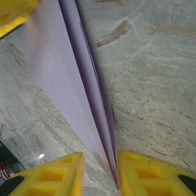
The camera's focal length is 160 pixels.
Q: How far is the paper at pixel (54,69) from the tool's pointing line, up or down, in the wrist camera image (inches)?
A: To line the gripper up with the paper at pixel (54,69) in its own frame, it must move 1.5in up.
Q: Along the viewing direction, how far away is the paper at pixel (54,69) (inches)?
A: From the lens, the paper at pixel (54,69) is about 5.1in away.
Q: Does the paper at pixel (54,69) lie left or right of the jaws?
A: The side of the gripper that the paper at pixel (54,69) is on is the left.
